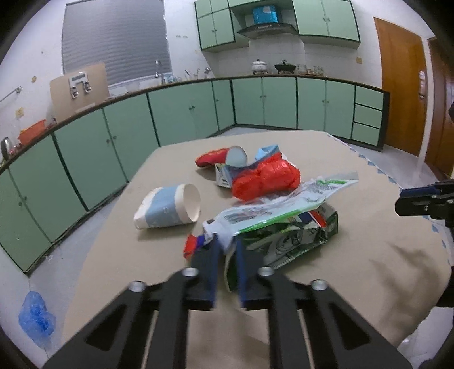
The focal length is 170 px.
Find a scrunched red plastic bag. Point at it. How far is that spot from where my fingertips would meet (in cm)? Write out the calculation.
Where the fingertips would meet: at (226, 238), depth ≈ 13.1 cm
Scrunched red plastic bag: at (275, 174), depth ≈ 21.0 cm
Ahead = object depth − fingertip depth = 21.0 − 13.1 = 7.9 cm
Right of the fingertips ≈ 6.0 cm
Down from the fingertips ≈ -5.7 cm
Distance = √(ahead² + right² + down²) = √(7.9² + 6.0² + (-5.7)²) = 11.4 cm
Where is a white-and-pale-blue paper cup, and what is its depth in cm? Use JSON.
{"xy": [167, 206], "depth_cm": 19.9}
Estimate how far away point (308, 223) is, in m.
0.145
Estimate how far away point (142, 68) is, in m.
1.488
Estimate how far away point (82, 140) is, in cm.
89.3
